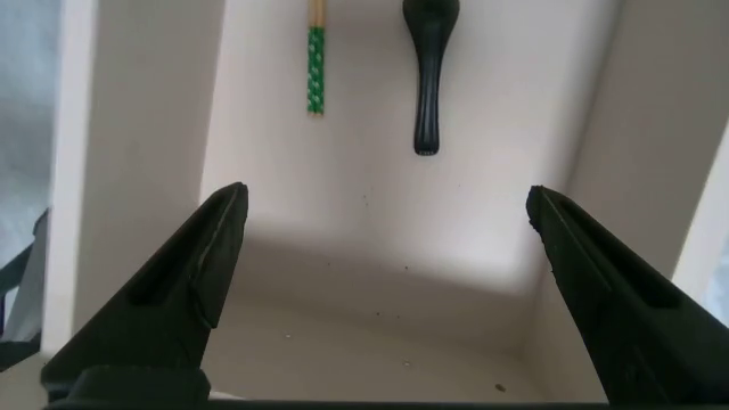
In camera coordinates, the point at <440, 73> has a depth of 32.1 cm.
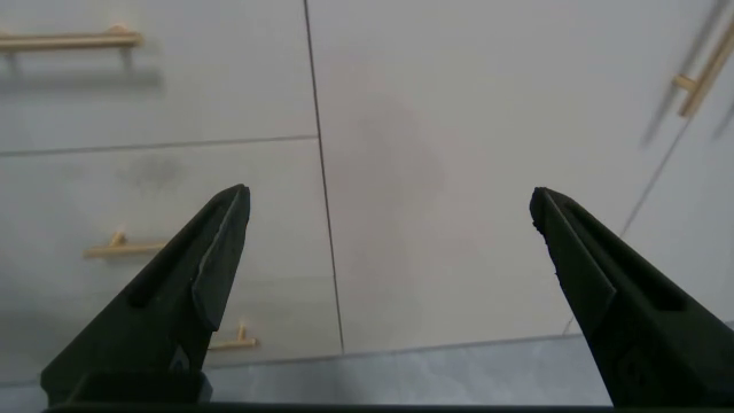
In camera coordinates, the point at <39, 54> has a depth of 29.5 cm.
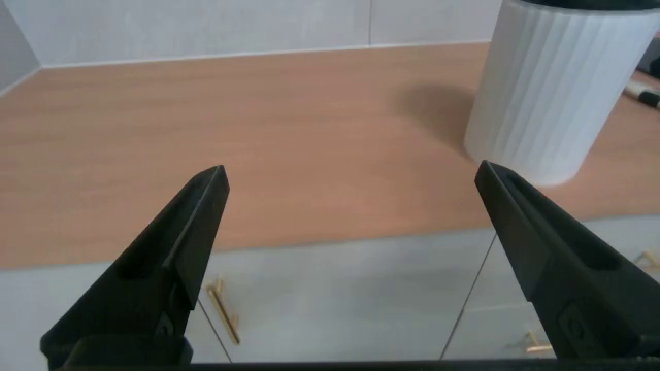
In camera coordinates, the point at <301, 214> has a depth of 37.9 cm.
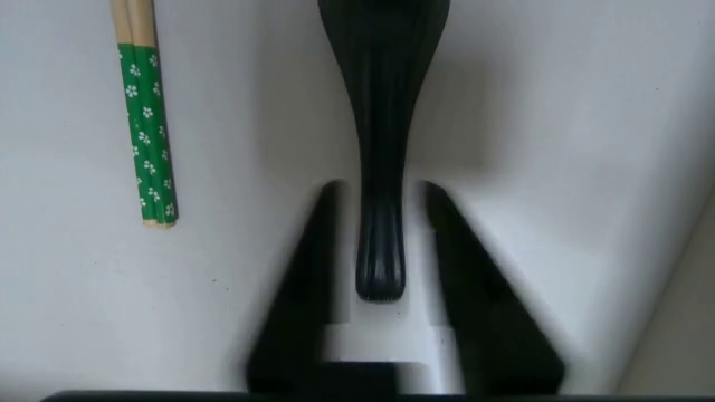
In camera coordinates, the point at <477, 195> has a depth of 16.5 cm.
